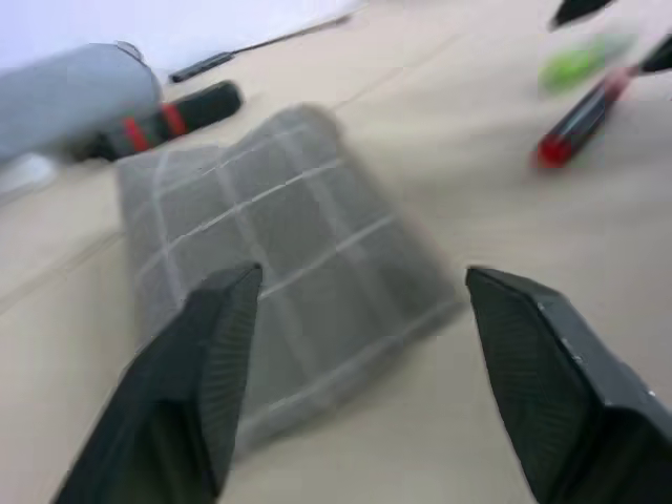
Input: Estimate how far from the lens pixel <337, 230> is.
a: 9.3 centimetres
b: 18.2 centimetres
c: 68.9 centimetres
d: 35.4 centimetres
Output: b
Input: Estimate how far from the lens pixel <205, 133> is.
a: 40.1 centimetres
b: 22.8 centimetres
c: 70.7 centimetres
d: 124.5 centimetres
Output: a
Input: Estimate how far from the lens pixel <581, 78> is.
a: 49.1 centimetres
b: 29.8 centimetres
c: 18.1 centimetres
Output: b
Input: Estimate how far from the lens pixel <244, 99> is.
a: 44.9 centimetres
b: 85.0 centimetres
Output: a
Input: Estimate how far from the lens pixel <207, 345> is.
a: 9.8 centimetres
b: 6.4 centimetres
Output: b
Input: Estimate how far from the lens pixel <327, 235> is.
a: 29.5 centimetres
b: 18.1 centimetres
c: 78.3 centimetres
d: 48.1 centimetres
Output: b
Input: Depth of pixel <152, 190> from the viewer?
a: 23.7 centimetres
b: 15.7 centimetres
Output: a
